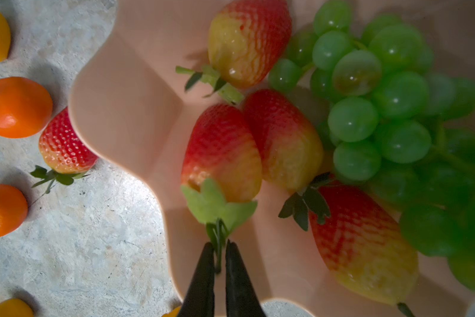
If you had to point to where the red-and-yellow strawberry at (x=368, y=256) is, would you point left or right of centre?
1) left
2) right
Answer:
2)
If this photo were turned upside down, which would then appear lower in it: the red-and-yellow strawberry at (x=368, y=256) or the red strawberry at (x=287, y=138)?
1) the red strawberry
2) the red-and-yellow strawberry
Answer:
1)
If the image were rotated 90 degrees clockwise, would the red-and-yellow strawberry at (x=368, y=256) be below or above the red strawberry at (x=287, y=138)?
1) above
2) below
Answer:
2)
